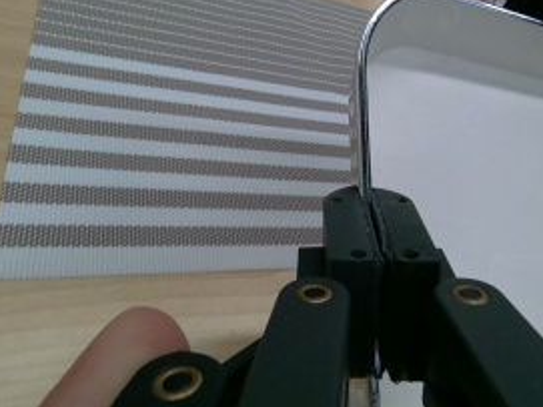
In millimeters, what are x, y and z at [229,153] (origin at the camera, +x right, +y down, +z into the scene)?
(-24, -30, 267)

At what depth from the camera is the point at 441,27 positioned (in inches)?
6.04

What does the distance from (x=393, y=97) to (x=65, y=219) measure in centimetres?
15.6

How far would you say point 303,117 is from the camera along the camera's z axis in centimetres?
30.9

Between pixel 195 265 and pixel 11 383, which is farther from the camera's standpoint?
pixel 195 265

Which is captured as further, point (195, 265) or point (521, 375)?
point (195, 265)

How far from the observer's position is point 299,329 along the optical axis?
62 millimetres

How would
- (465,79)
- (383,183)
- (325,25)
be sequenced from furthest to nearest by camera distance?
(325,25) > (465,79) > (383,183)

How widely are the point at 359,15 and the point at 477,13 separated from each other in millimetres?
318

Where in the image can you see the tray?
(521, 161)

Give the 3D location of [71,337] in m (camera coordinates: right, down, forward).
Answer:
(-0.078, 0.053, 0.182)

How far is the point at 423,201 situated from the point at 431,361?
7.6 cm

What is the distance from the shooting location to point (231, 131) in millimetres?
278

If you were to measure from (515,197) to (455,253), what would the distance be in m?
0.043

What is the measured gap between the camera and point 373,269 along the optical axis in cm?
7.5

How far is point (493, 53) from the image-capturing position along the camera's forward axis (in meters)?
0.163

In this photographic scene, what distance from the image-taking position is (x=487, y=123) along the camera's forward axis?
0.164 metres

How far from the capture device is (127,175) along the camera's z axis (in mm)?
235
